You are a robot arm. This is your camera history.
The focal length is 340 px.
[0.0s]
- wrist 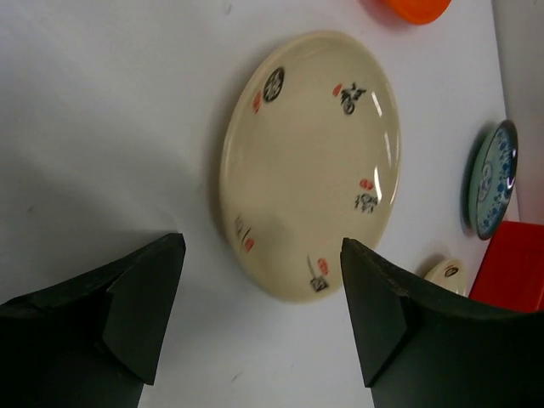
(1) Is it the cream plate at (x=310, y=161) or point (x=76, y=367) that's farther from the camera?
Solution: The cream plate at (x=310, y=161)
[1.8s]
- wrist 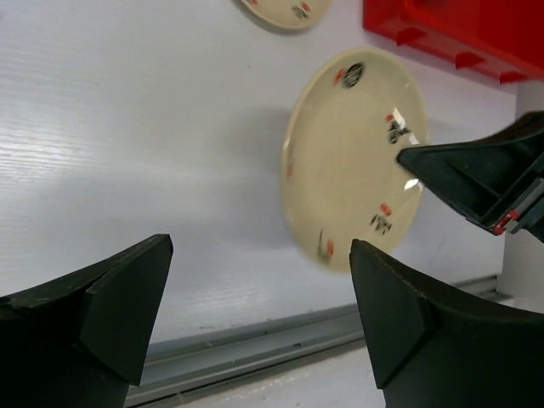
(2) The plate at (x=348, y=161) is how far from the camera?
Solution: Around 24.9 cm
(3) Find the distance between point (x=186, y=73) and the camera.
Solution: Around 31.3 cm
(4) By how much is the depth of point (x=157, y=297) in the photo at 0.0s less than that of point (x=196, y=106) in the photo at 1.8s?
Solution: 19.9 cm
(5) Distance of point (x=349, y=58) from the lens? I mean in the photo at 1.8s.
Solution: Around 21.5 cm
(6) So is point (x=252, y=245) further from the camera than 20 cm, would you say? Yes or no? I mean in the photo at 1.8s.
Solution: Yes
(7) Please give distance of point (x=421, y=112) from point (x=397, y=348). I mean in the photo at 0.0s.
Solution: Around 25.4 cm
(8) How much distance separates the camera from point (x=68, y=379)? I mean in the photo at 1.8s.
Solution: Around 7.7 cm
